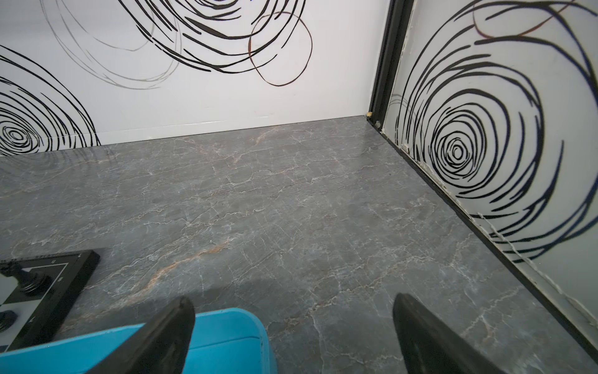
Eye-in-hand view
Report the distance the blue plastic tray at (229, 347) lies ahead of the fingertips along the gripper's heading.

Around 3.1 centimetres

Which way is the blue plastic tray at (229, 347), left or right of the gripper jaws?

Left

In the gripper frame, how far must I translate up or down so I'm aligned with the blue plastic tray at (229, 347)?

Down by 8.9 centimetres

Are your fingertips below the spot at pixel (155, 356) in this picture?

No

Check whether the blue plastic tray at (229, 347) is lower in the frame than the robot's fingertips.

Yes

